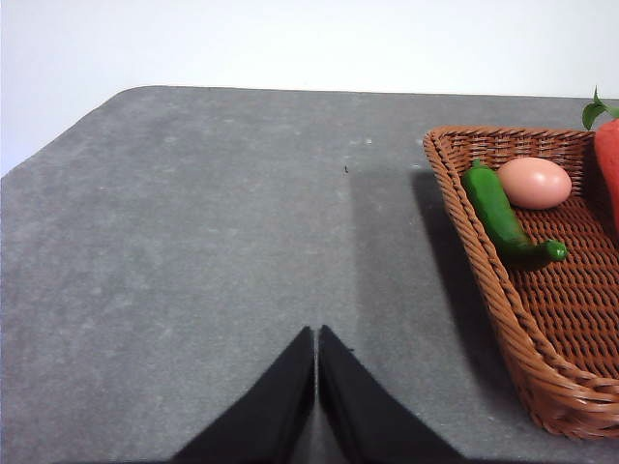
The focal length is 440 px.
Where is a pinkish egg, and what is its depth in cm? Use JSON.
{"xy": [534, 183], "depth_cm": 37.3}
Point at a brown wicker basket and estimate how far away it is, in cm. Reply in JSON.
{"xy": [503, 320], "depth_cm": 20.4}
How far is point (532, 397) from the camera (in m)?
0.220
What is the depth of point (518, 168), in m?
0.384
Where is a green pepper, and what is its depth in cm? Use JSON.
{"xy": [503, 216], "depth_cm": 32.5}
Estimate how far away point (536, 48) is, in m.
0.710
